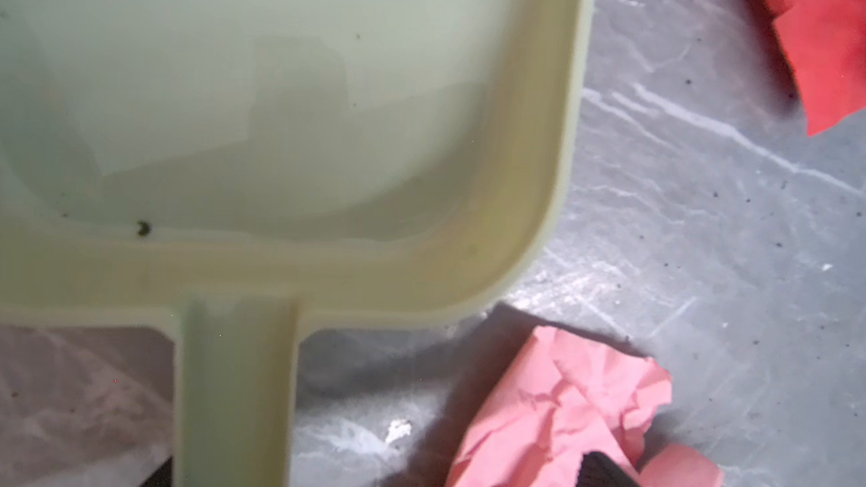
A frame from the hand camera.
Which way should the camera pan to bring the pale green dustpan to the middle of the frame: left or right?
Left.
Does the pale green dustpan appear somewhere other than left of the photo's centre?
No.
